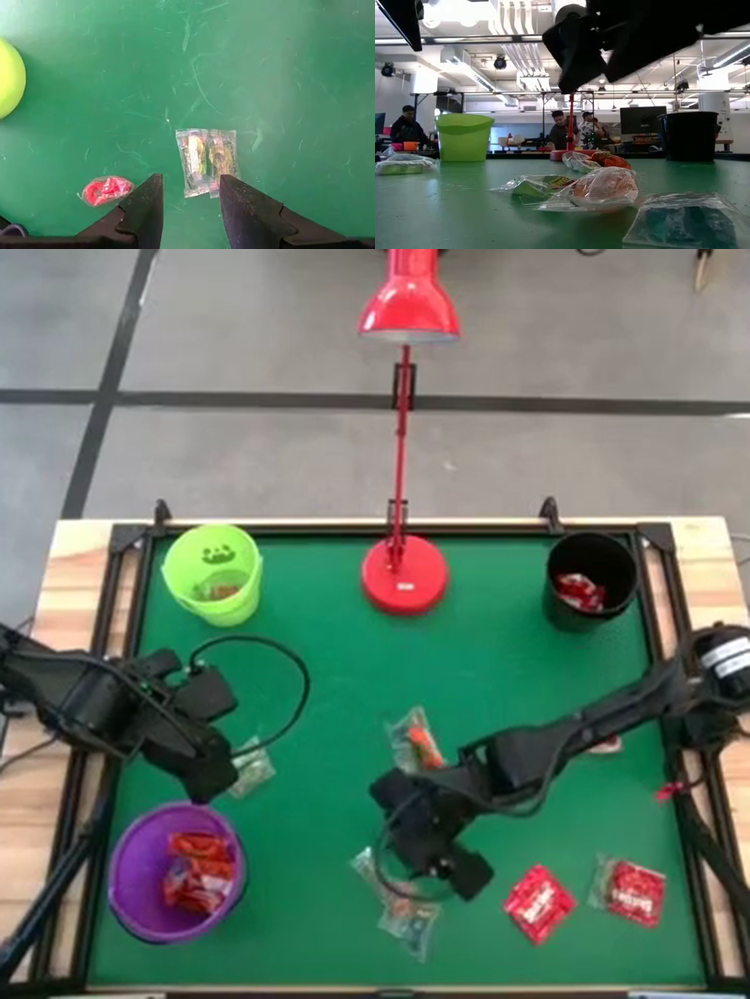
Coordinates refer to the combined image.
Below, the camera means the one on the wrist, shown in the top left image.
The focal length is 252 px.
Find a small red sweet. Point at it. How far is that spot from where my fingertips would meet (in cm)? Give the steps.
Where the fingertips would meet: at (193, 185), depth: about 11.0 cm
Small red sweet: at (106, 190), depth: about 28.6 cm
Forward = object depth - fingertip depth = 28.6 - 11.0 = 17.6 cm
Right of the fingertips: about -8.2 cm
Down from the fingertips: about 3.6 cm
Total distance = sqrt(forward^2 + right^2 + down^2) = sqrt(17.6^2 + (-8.2)^2 + 3.6^2) = 19.7 cm
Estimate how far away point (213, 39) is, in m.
0.289
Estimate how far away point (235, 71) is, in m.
0.286
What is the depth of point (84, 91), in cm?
30.7
